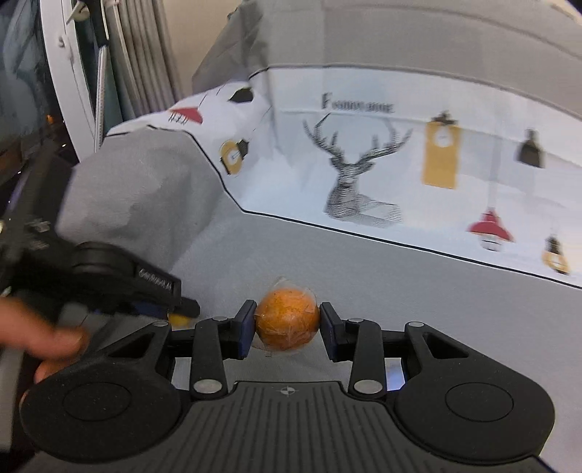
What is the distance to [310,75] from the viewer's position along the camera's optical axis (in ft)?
1.420

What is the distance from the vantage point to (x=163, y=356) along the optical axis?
0.073 meters

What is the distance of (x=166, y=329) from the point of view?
3.35 inches

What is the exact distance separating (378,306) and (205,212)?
0.285 m

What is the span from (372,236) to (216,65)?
567mm

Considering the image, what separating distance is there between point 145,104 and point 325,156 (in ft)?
2.098

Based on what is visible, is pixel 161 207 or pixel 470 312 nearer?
pixel 470 312

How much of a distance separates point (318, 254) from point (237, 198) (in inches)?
7.16

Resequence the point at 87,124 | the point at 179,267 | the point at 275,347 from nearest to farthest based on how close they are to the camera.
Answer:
the point at 275,347 < the point at 179,267 < the point at 87,124

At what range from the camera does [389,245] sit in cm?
36.5

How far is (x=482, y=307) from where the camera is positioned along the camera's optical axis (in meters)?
0.265

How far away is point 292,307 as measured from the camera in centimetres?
13.1

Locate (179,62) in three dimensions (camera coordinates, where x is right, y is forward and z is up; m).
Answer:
(-0.377, 0.743, 0.626)

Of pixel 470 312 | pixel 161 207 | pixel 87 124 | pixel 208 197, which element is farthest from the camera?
pixel 87 124

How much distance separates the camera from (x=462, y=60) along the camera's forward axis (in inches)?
12.25

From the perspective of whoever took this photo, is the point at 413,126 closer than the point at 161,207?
No

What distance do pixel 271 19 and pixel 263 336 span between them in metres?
0.560

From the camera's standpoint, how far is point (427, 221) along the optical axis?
0.383m

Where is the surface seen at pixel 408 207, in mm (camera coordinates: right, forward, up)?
(192, 404, 57)

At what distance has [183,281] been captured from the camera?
0.354 meters

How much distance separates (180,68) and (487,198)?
96.7 cm

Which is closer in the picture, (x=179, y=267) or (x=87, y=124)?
(x=179, y=267)

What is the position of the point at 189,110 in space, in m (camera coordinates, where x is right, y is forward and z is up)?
(-0.175, 0.422, 0.236)
